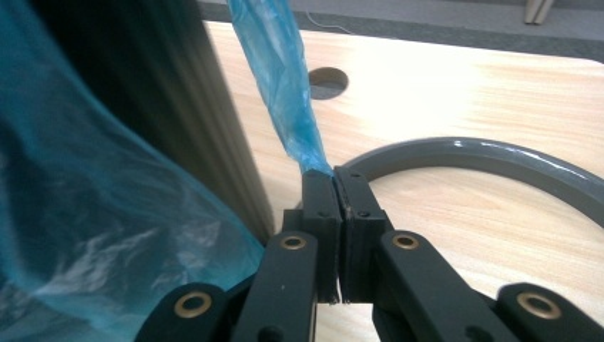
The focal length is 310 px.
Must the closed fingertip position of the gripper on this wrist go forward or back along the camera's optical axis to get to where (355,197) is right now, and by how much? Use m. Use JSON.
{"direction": "back", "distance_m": 0.023}

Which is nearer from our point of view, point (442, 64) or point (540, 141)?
point (540, 141)

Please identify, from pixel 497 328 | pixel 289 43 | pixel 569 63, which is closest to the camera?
pixel 497 328

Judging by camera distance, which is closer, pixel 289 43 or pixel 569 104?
pixel 289 43

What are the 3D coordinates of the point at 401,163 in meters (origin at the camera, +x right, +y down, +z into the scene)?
(0.080, -0.006, 0.250)

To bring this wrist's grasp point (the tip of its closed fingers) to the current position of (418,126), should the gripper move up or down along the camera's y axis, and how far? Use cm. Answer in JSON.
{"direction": "up", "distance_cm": 4.6}

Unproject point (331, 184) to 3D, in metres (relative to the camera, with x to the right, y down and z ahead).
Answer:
(0.010, 0.004, 0.103)

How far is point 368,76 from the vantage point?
1.038 feet

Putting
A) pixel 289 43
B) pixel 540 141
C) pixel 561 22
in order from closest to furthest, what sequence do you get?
pixel 289 43
pixel 540 141
pixel 561 22

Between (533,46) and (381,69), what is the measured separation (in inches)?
49.57

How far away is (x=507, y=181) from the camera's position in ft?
0.756

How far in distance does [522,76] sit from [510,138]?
0.079 metres

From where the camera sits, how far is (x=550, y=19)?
4.159ft

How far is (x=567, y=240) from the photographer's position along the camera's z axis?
0.201 metres

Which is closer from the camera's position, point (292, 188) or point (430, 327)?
point (430, 327)

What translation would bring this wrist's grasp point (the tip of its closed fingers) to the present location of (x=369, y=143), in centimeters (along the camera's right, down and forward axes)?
(5.0, -3.1, 15.7)

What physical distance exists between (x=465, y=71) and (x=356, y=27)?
1.265m

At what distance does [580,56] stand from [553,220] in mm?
1339

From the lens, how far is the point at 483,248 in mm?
206

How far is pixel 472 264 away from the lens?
202mm

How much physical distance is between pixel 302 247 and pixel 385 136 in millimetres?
220

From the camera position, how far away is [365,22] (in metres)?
1.439

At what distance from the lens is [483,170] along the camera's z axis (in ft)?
0.780

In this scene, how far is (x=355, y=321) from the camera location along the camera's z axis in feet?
0.639

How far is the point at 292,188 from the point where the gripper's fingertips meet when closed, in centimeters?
14.5

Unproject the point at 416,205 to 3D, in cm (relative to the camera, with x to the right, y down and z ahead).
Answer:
(8.6, 2.6, 23.0)

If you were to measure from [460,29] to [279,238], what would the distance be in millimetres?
1550
